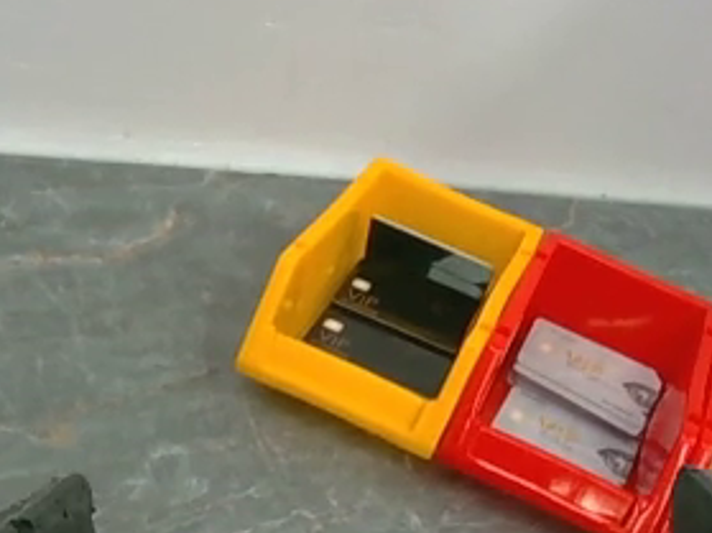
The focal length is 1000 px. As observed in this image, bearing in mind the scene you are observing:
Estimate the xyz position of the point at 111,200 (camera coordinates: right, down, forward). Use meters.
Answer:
(-0.166, -0.044, 0.692)

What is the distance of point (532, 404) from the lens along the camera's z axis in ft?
1.984

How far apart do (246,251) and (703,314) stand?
299 mm

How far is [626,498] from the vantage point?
1.675 ft

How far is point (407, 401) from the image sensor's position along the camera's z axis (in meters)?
0.533

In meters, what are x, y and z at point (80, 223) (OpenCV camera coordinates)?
(-0.180, -0.027, 0.666)

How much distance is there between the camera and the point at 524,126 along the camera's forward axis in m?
0.835

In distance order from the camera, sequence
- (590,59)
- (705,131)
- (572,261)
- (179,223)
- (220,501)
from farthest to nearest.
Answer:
(705,131)
(590,59)
(179,223)
(572,261)
(220,501)

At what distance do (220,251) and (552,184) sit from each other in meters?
0.338

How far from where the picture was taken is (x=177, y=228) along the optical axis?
68.6 centimetres

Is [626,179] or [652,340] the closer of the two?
[652,340]

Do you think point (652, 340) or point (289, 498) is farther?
point (652, 340)

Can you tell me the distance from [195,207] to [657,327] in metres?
0.324

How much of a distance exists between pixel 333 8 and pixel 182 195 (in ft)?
0.563

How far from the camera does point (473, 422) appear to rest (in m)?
0.528

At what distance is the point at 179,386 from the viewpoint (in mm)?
565

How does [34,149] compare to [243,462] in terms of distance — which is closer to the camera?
[243,462]

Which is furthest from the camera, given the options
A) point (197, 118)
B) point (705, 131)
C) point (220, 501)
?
point (705, 131)

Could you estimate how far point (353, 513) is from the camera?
51.8cm

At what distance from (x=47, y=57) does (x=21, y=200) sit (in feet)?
0.352

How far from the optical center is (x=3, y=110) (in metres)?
0.724

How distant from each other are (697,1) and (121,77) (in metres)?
0.449

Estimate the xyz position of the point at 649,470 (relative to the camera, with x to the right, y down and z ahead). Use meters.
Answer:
(0.160, 0.111, 0.532)
